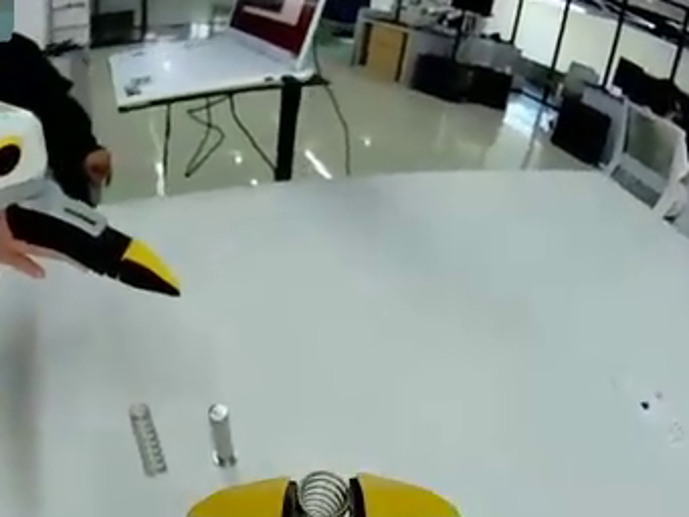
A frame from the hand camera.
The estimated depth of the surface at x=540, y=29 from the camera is 462 centimetres.
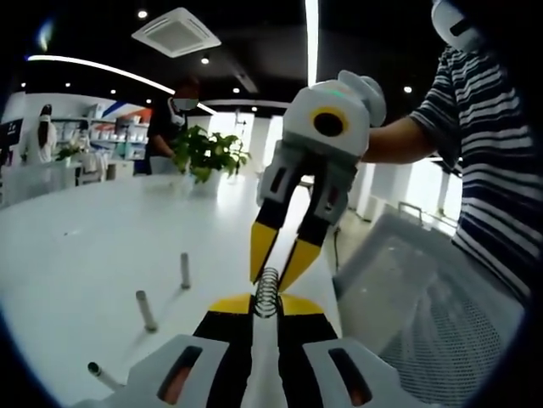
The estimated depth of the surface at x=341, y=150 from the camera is 14 centimetres.
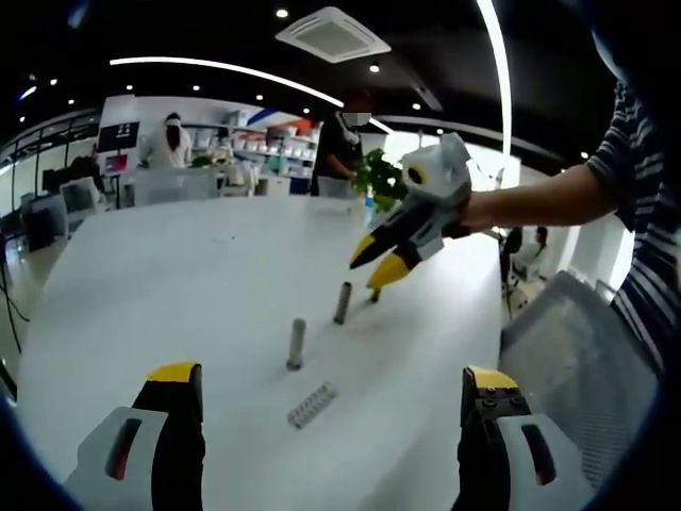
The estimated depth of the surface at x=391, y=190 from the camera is 86 centimetres.
